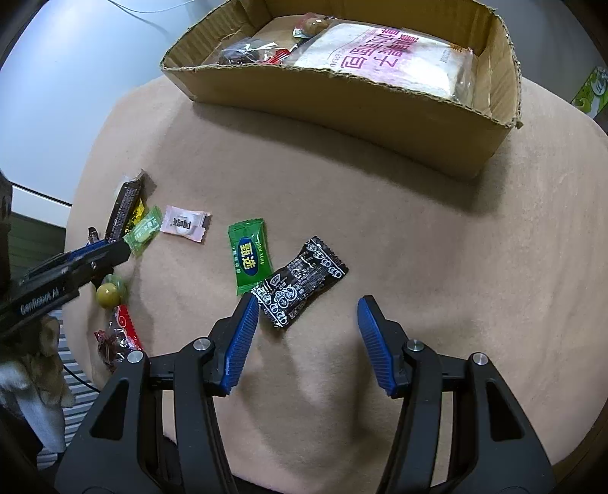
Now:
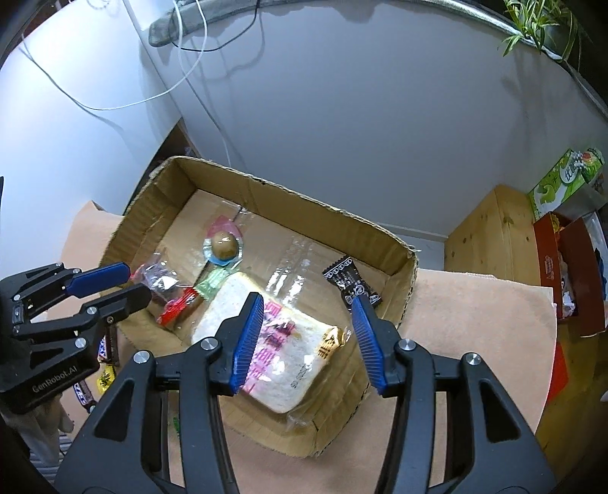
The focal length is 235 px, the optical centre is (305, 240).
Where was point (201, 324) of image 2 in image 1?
[307, 50]
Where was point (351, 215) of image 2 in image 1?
out of view
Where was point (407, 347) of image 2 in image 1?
on the gripper
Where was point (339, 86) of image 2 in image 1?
out of view
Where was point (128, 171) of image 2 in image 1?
hidden
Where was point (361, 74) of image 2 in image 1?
out of view
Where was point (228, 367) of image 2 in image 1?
on the gripper
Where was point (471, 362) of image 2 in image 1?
on the gripper
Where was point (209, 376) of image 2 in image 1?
on the gripper
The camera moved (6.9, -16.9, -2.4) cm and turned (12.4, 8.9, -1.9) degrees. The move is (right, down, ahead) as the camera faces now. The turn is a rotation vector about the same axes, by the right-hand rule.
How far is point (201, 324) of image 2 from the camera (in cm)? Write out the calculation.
In image 1: (307, 50)
Lens distortion: too large to triangulate
Depth by eye: about 16.8 cm
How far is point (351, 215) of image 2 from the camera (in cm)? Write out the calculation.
In image 1: out of view, so can't triangulate
Depth by eye: about 16.3 cm
